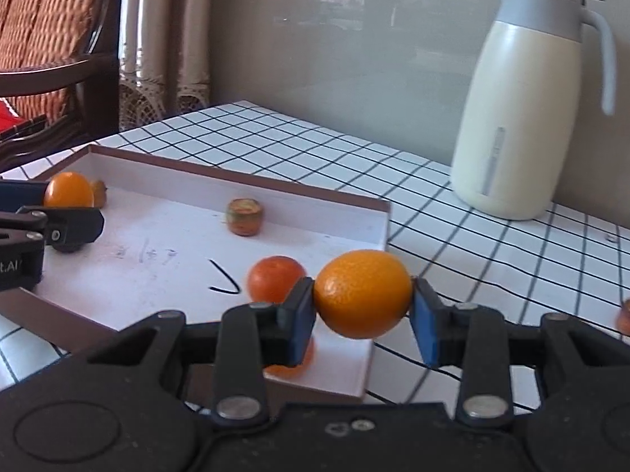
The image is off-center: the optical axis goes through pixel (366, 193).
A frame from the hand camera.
Give three numbers, x, y, z, in mm: the position of the tangerine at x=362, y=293 relative to the camera, with axes x right, y down, z forward.
(-1, 32, 130)
